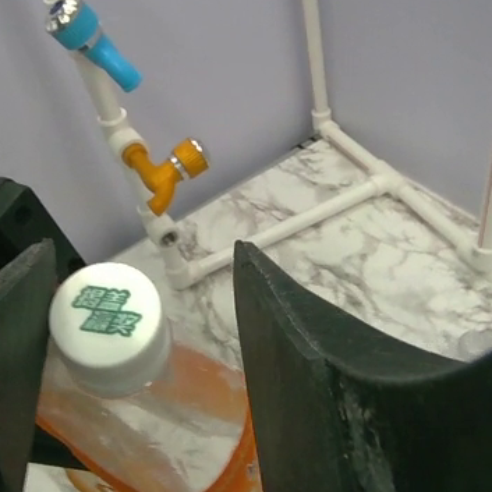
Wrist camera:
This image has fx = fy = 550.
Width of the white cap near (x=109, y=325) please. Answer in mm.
approximately 27 mm
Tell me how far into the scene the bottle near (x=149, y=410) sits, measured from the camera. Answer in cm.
approximately 17.3 cm
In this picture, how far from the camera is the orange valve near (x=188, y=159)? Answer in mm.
approximately 559 mm
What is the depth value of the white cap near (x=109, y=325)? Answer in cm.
approximately 13.6 cm
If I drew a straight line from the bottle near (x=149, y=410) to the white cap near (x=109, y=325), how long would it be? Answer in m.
approximately 0.053 m
